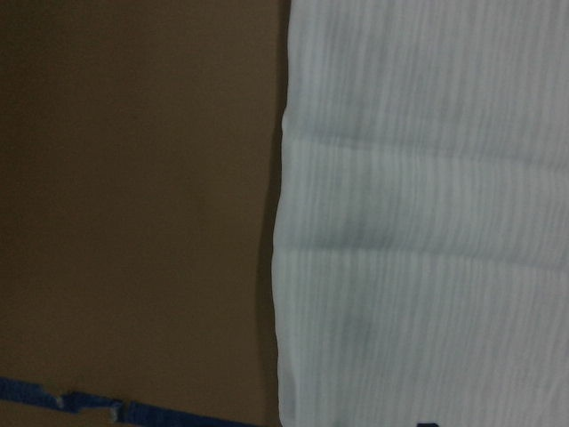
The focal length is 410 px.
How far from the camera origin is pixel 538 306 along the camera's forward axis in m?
0.18

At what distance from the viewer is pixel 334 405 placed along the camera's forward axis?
0.18 metres

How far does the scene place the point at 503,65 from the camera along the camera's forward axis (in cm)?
16.8

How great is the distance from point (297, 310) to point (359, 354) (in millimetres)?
33

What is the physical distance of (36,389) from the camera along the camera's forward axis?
0.17m

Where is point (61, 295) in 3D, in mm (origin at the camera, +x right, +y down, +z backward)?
(-92, 33, -169)

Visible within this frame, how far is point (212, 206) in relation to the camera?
0.553 feet

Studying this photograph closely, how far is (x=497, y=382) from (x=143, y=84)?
0.641 feet

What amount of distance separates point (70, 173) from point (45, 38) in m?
0.05

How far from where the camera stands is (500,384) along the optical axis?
0.18 meters

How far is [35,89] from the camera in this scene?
0.525 ft

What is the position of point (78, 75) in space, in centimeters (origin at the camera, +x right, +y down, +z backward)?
(-8.0, -5.5, -16.0)

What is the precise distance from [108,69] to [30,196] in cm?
5.9

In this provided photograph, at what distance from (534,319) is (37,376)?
0.700 ft

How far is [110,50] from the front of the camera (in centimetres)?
16.0

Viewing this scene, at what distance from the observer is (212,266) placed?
6.73 inches

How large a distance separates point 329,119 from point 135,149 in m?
0.08

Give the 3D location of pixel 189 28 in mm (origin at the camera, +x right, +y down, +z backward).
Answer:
(-37, -73, -160)
